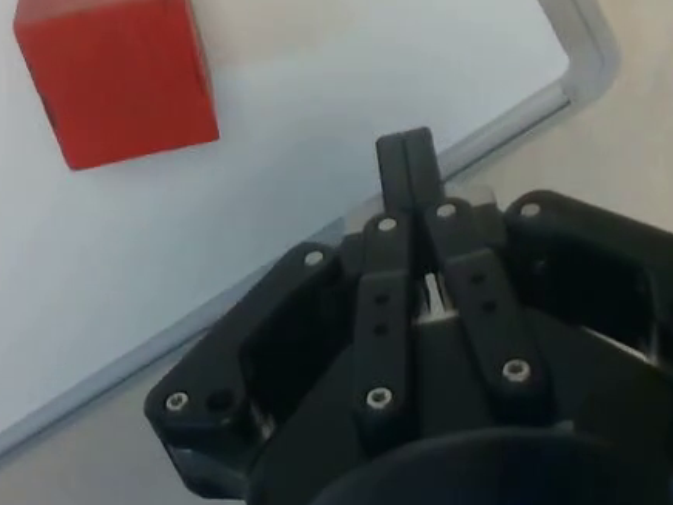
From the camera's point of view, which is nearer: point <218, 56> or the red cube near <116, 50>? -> The red cube near <116, 50>
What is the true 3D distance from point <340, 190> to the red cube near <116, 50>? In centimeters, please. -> 12.4 cm
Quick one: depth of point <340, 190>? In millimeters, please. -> 375 mm
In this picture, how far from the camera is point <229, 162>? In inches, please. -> 14.2 in
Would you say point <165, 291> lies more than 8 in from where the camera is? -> Yep
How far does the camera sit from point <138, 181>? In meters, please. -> 0.358 m
